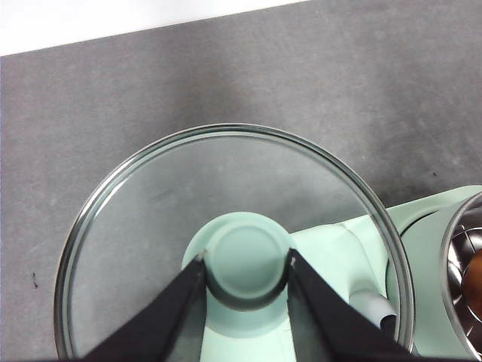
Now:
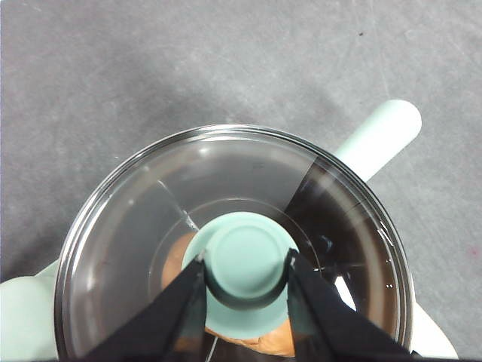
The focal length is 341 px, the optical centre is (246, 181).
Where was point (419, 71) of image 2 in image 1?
out of view
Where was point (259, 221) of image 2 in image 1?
moved
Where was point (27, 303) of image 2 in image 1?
[348, 246]
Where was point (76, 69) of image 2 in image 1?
[346, 78]
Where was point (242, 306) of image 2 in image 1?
moved
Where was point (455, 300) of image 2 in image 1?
out of view
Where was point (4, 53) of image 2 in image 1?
[294, 45]
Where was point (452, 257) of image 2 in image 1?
out of view
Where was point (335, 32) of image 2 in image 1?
out of view
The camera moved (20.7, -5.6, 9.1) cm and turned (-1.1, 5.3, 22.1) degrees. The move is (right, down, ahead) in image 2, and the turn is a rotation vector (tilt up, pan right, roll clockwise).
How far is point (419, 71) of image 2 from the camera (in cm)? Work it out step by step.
In image 1: out of view, so can't triangulate
Depth by eye ≈ 38.0 cm
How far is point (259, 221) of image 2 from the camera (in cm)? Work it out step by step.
In image 1: it moved, so can't triangulate
Depth by eye ≈ 12.2 cm
